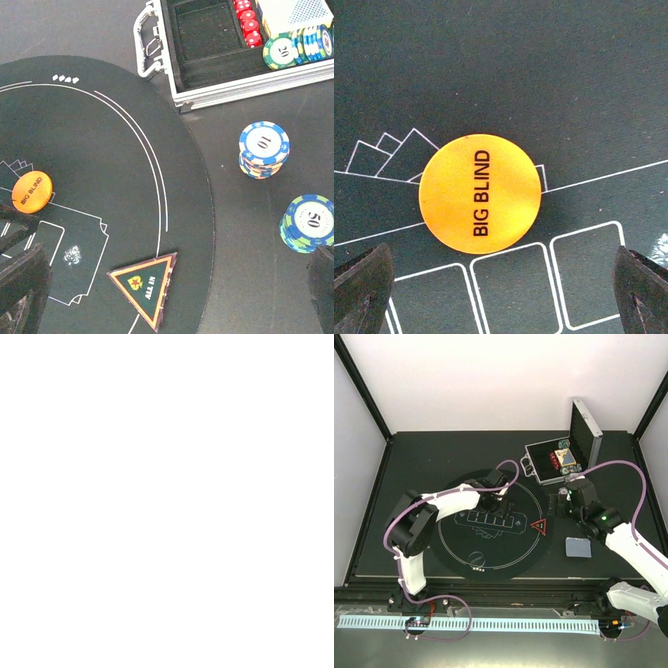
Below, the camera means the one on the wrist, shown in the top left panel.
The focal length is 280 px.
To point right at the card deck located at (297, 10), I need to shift five inches right and four inches up.
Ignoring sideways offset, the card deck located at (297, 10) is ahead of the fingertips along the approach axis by eleven inches.
